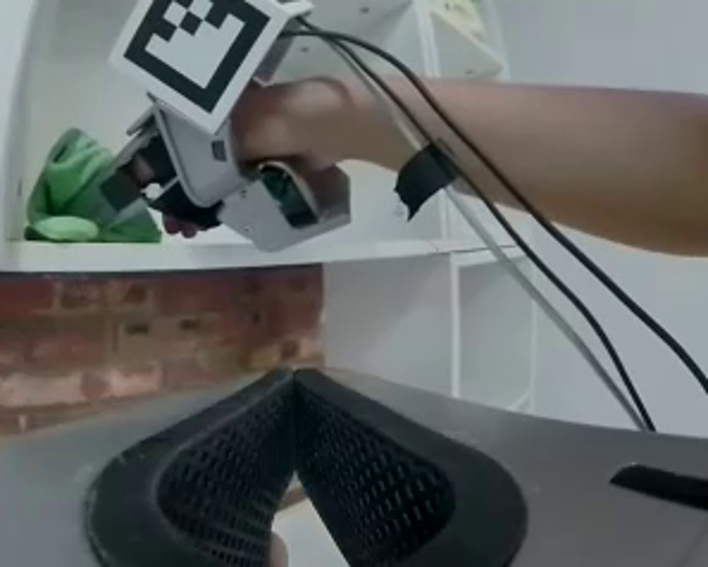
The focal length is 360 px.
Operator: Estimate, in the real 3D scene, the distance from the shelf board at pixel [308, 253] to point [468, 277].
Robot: approx 19.8 in
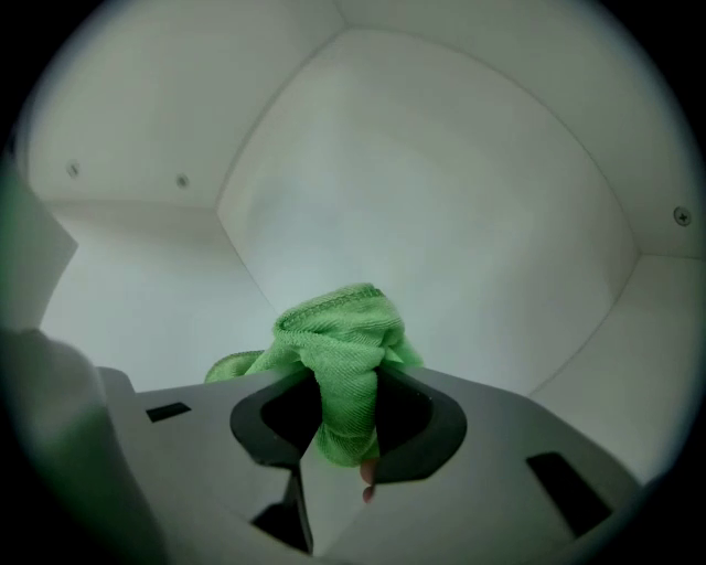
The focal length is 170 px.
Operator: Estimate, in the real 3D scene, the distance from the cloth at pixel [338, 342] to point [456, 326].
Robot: approx 3.4 in
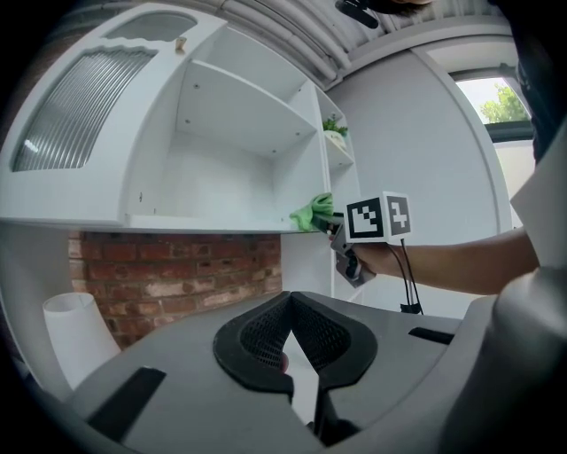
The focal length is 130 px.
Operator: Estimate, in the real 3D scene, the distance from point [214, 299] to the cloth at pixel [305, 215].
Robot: approx 17.3 in
